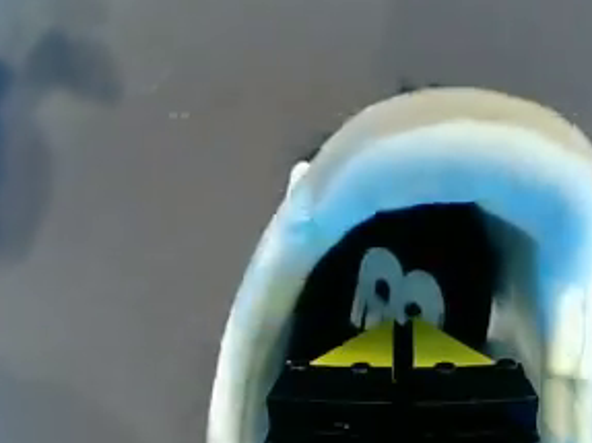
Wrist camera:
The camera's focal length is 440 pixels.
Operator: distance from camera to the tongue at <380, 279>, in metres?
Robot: The camera is 0.120m from the tongue at <380, 279>.
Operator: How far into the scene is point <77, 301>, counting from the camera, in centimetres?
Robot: Point <77, 301> sits about 18.3cm away.
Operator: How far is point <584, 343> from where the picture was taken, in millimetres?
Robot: 73mm.
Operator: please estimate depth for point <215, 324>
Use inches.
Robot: Somewhere near 6.8in.
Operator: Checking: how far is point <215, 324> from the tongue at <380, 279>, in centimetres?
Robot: Around 8.3cm.
